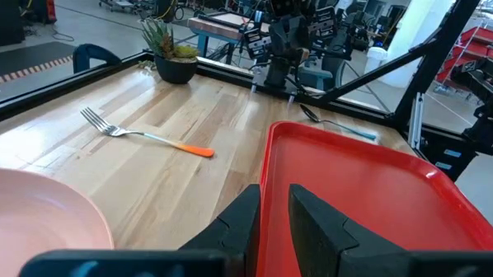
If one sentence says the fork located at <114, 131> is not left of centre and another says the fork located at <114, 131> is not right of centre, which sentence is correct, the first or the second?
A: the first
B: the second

B

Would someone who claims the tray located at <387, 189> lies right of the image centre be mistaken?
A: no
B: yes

A

